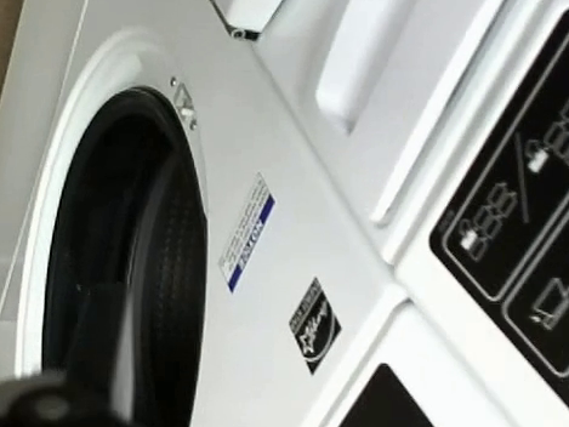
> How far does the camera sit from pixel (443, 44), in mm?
about 370mm
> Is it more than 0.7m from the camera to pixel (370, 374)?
no
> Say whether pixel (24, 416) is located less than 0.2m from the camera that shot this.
yes
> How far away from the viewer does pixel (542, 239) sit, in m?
about 0.329m
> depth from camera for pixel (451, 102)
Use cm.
about 37.3cm
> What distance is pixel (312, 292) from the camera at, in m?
about 0.454m
